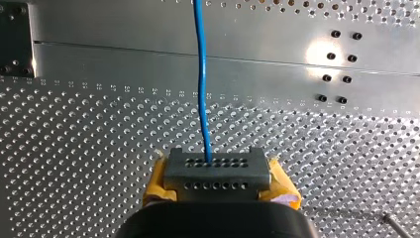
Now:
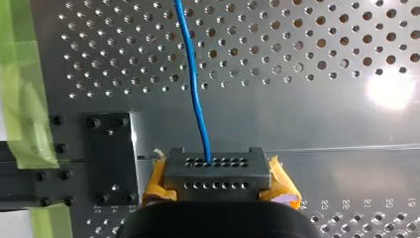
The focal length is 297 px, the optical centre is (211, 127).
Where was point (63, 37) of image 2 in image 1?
out of view
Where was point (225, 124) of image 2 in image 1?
[102, 24]
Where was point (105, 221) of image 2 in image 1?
[7, 89]
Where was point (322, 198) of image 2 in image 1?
[167, 87]
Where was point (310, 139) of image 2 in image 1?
[161, 43]
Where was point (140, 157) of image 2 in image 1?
[36, 41]
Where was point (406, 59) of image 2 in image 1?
out of view
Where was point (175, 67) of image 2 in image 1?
out of view
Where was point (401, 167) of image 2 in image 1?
[218, 70]
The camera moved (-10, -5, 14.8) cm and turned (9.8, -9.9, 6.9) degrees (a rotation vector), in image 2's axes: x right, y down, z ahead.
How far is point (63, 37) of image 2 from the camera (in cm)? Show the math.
Same point in image 1: out of view, so can't triangulate
Estimated depth ≈ 30.7 cm
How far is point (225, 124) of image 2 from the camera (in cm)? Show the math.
Same point in image 1: (102, 24)
Lens distortion: small
Without the rotation = (102, 24) rotated by (-9.8, 9.9, -6.9) degrees = (153, 91)
Parallax in x = 153 - 225 = -72 px
Pixels from centre = 153 - 211 = -58 px
Depth = (focal length · move right - pixels from centre · move ahead) / parallax = (297 · (-10) - (-58) · 14.8) / (-72) = (-2970 - (-858.4)) / (-72) = -2111.6 / (-72) = 29.3 cm
